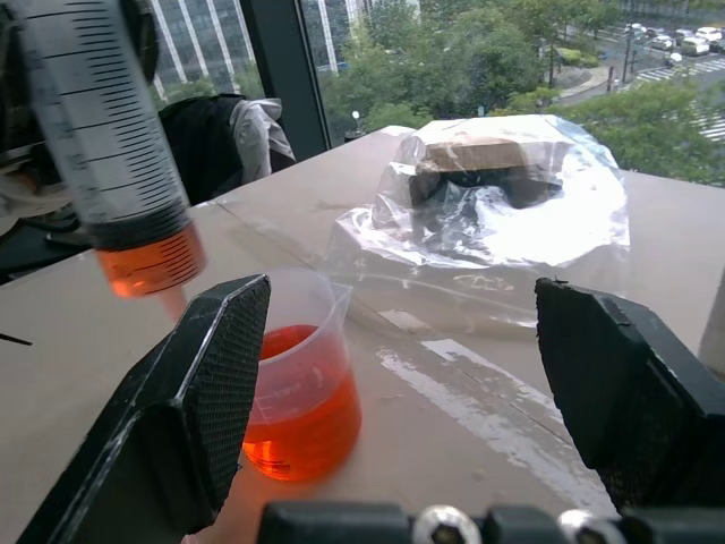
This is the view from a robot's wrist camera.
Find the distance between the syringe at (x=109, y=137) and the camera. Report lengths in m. I'd estimate 0.19 m.
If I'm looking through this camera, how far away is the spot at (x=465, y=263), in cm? Maybe 38 cm.
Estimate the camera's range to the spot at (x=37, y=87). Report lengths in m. 0.18 m, roughly.
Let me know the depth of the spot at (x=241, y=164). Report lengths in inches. 37 in, roughly.
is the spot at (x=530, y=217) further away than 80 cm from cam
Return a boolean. False
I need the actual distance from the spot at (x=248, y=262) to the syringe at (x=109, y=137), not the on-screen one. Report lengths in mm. Approximately 324 mm.
